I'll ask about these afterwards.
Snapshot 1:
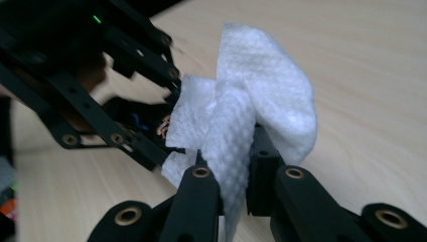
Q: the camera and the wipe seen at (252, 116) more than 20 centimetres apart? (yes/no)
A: No
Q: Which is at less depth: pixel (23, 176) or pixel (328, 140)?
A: Pixel (328, 140)
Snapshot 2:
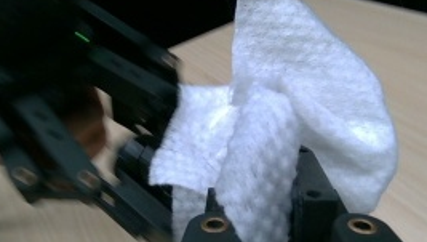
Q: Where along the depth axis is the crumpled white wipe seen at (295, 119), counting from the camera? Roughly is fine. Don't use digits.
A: Nine centimetres
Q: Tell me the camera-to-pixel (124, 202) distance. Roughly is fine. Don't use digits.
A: Thirteen centimetres
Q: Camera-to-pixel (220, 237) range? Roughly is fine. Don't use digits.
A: Six centimetres
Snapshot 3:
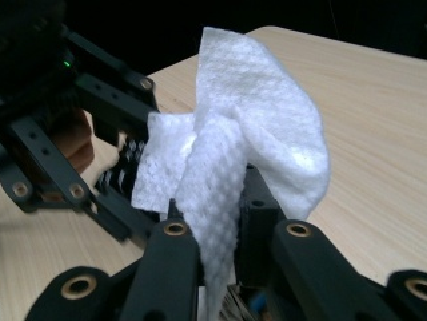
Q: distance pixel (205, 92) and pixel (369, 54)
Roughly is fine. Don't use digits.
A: Forty-seven centimetres
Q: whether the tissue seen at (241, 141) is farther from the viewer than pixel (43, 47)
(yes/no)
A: No
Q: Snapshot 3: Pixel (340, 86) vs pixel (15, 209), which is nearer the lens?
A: Pixel (15, 209)
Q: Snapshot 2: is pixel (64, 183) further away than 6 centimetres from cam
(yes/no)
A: Yes
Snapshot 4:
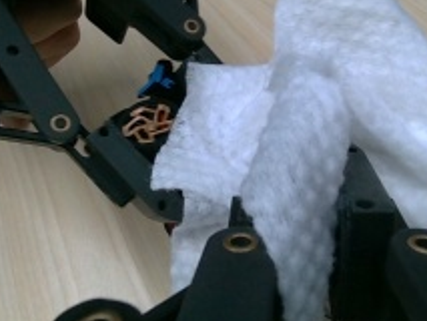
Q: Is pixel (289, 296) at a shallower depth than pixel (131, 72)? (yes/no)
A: Yes
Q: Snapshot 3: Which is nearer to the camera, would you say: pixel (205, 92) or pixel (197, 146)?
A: Pixel (197, 146)
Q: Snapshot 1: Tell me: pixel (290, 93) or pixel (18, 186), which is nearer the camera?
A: Pixel (290, 93)
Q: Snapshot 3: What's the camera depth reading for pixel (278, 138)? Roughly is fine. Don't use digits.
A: Ten centimetres
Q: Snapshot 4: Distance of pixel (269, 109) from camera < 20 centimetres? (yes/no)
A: Yes
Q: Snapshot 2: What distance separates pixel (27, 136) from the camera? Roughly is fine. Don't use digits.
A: Fifteen centimetres
